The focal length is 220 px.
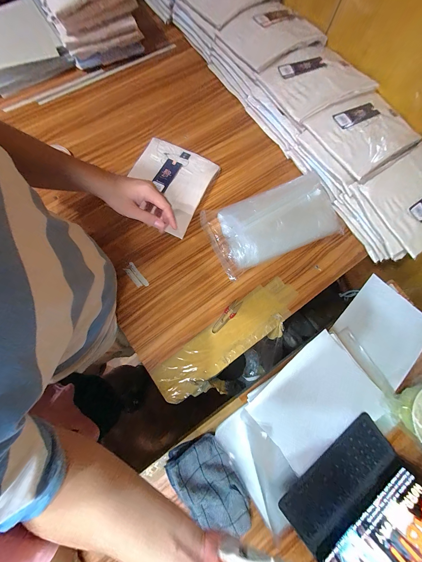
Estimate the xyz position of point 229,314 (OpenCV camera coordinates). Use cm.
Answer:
(4.6, 8.4, 54.4)

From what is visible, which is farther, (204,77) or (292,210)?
(204,77)

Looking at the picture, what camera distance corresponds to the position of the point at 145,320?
53.3 centimetres

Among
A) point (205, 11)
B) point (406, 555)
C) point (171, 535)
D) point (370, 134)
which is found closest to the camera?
point (171, 535)

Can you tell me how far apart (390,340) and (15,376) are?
73.4 cm

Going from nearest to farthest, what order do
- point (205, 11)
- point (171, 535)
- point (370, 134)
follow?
point (171, 535), point (370, 134), point (205, 11)

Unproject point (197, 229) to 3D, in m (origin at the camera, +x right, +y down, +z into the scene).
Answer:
(-0.038, -0.144, 0.604)

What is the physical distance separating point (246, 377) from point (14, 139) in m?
0.730

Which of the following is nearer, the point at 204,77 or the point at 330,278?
the point at 330,278

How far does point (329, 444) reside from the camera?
18.41 inches

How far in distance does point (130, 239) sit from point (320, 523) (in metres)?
0.747

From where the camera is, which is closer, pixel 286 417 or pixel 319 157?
pixel 286 417

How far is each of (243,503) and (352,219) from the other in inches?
28.15

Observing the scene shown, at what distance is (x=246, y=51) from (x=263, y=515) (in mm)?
1080

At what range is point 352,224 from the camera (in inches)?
23.87

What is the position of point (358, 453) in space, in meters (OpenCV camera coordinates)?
(0.316, 0.370, 0.469)

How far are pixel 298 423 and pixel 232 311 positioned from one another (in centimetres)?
28.2

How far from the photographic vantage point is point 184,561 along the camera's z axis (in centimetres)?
26.5

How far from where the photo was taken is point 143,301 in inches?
21.35

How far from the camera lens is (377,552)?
1.297 feet

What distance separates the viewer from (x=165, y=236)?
588 millimetres

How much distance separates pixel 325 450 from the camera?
1.531 ft

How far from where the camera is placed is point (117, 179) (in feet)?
1.260
